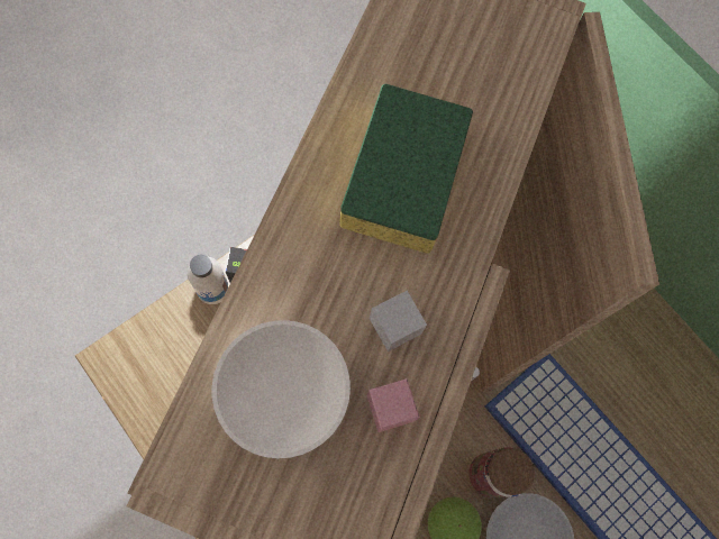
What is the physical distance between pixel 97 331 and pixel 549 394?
3.844 ft

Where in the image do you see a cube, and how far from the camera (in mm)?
(397, 320), 469 mm

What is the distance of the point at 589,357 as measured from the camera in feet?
3.502

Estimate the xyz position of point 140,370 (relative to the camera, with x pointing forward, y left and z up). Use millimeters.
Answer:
(1025, 323, -149)

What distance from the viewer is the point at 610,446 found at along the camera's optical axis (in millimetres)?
1013

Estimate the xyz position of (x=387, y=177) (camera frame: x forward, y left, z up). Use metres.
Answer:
(0.495, -0.020, 0.065)

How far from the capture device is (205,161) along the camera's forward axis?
74.58 inches

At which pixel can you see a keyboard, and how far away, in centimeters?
(590, 458), 100.5 centimeters

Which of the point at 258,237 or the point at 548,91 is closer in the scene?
the point at 258,237

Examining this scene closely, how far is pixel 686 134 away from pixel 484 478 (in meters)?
0.505

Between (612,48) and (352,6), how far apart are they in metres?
1.355

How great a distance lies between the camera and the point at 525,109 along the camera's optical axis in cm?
55.8

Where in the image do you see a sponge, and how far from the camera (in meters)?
[406,168], 0.498 meters

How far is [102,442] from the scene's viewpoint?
5.411 ft

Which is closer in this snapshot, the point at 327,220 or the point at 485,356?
the point at 327,220

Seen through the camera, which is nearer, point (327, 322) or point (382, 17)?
point (327, 322)

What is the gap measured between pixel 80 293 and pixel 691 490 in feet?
4.701

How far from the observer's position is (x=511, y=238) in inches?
32.95

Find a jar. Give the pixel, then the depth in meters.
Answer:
[501,473], 0.880 meters

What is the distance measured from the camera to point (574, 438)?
39.79 inches

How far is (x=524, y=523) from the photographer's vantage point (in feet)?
3.222
